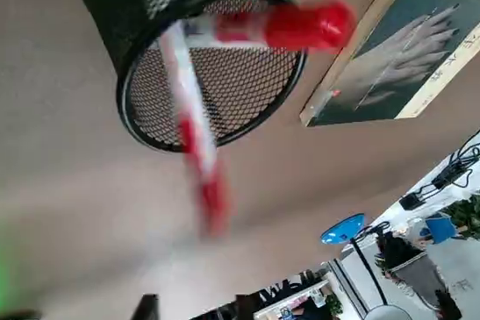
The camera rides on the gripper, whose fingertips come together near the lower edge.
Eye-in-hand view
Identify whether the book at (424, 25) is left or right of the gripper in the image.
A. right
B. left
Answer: A.
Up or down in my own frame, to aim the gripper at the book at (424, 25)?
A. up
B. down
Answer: A.
